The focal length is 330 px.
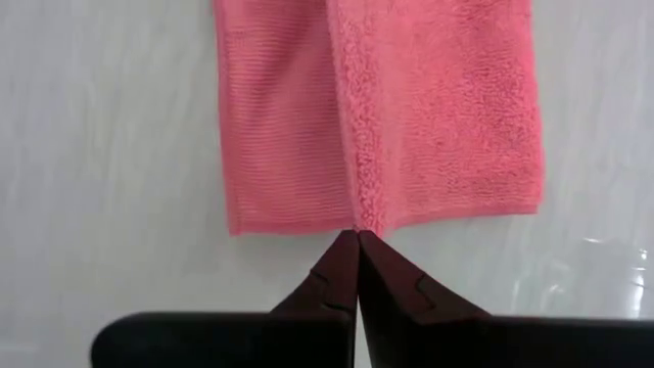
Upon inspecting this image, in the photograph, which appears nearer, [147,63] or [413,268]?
[413,268]

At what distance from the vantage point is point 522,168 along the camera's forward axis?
0.156 meters

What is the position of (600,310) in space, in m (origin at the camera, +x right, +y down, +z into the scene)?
(0.169, 0.078, 0.204)

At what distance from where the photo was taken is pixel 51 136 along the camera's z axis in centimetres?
14.5

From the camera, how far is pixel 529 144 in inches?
6.10

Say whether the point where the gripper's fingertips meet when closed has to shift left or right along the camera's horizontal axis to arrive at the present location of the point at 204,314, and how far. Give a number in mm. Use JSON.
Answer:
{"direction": "left", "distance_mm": 24}

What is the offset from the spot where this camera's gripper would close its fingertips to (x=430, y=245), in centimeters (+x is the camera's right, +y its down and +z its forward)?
(4.4, 1.4, 6.9)

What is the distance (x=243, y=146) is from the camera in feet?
0.467

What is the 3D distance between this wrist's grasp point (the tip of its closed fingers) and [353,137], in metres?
0.040

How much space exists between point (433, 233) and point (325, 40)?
11.2cm

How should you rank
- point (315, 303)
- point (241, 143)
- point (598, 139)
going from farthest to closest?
point (598, 139) > point (241, 143) > point (315, 303)

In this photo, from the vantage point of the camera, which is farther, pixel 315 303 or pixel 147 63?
pixel 147 63

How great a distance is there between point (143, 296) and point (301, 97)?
12.0cm

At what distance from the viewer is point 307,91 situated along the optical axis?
0.474 ft

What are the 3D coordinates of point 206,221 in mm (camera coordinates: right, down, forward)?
(-59, 17, 159)

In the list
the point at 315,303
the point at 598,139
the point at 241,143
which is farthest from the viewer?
the point at 598,139

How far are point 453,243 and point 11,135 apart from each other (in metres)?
0.217

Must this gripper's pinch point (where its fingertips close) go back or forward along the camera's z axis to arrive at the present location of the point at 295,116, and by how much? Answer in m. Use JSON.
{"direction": "forward", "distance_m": 0.035}

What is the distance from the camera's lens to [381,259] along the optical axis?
0.082m

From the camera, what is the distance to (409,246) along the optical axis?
0.563ft

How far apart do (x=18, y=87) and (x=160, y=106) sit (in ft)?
0.189

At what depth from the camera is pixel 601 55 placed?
192mm

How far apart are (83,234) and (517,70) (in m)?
0.213

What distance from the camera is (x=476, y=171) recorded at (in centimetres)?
15.5

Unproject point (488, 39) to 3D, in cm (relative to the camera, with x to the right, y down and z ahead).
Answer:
(7.4, -6.8, 15.2)

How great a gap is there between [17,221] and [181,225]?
6.8 cm

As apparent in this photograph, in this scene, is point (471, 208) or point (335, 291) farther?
point (471, 208)
